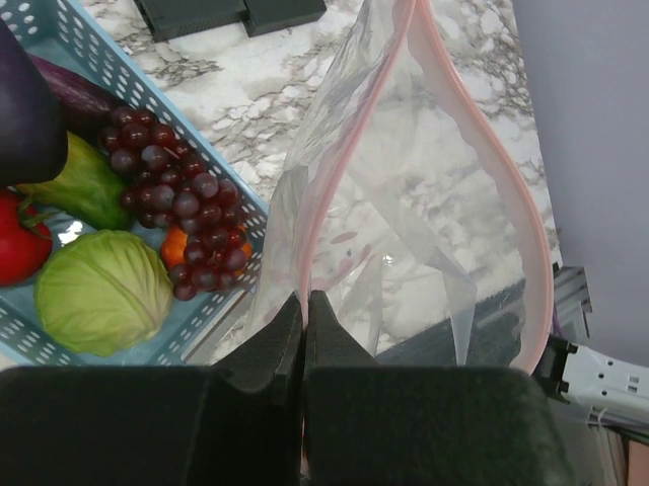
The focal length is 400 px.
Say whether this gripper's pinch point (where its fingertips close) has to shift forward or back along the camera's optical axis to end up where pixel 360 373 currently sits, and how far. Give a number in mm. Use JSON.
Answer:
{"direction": "back", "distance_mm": 116}

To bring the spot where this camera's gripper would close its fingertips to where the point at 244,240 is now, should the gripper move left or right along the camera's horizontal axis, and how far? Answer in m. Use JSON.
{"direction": "left", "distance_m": 0.066}

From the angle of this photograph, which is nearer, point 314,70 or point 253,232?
point 253,232

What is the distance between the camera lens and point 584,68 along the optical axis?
654mm

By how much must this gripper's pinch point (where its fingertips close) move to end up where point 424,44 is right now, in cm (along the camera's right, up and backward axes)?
(3.9, 8.8, 1.6)

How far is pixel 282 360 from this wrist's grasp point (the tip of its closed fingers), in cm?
6.8

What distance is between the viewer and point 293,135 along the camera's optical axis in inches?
18.41

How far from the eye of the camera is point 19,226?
28.2 cm

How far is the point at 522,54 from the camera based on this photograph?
70.9cm

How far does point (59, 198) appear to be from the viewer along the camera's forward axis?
0.313m

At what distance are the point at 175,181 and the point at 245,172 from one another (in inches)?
5.03

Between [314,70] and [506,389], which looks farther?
[314,70]

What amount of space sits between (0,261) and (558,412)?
838 mm

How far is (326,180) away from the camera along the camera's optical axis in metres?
0.117

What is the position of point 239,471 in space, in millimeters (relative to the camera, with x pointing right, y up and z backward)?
(-11, -27, -47)

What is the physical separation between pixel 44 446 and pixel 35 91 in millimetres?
297

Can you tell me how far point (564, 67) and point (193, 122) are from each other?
2.081ft

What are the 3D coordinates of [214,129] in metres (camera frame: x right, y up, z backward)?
(-0.121, 0.127, -0.423)

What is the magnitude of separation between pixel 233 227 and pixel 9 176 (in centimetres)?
15.4

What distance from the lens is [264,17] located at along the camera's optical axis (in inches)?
16.95

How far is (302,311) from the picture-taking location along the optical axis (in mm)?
118

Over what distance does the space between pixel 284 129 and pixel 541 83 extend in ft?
1.741

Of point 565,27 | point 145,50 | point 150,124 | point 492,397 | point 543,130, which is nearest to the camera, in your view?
point 492,397

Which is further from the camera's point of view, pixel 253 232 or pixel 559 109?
pixel 559 109

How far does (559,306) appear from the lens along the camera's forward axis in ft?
2.392

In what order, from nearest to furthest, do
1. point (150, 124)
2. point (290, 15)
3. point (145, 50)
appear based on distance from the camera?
point (150, 124), point (145, 50), point (290, 15)

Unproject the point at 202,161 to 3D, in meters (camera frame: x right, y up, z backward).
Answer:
(-0.107, 0.074, -0.337)
